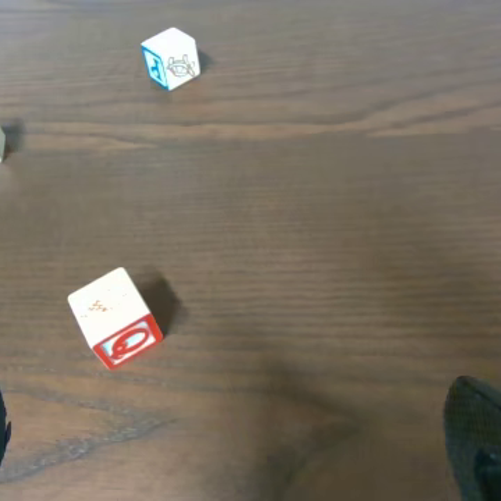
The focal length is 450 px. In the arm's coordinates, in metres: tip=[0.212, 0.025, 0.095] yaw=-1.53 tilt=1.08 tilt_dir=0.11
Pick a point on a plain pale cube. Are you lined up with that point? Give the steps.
Plain pale cube: at (171, 48)
Where the gripper would land if lowered straight down: (253, 497)
Offset right in the picture ≈ -0.044 m
Offset up in the picture ≈ 0.280 m
Picture right, in the arm's axes = (cos(yaw), sin(yaw)) = (cos(-1.53), sin(-1.53)) = (0.041, -0.999)
Picture up, in the arm's axes = (-sin(yaw), cos(yaw)) = (0.999, 0.041)
Move = offset right · picture right + offset up · picture up = -0.044 · (0.041, -0.999) + 0.280 · (0.999, 0.041) = (0.278, 0.055) m
New position = tip + move = (0.212, 0.025) + (0.278, 0.055) = (0.490, 0.080) m
Distance to move = √(0.278² + 0.055²) = 0.283 m
Lined up (within 0.02 m)? 0.283 ≥ 0.02, so no
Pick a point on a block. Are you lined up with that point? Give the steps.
Block: at (113, 315)
Where the gripper would land if lowered straight down: (253, 497)
Offset right in the picture ≈ -0.056 m
Offset up in the picture ≈ 0.068 m
Picture right, in the arm's axes = (cos(yaw), sin(yaw)) = (cos(-1.53), sin(-1.53)) = (0.041, -0.999)
Picture up, in the arm's axes = (-sin(yaw), cos(yaw)) = (0.999, 0.041)
Move = offset right · picture right + offset up · picture up = -0.056 · (0.041, -0.999) + 0.068 · (0.999, 0.041) = (0.066, 0.059) m
New position = tip + move = (0.212, 0.025) + (0.066, 0.059) = (0.278, 0.084) m
Distance to move = √(0.066² + 0.059²) = 0.089 m
Lined up (within 0.02 m)? 0.089 ≥ 0.02, so no
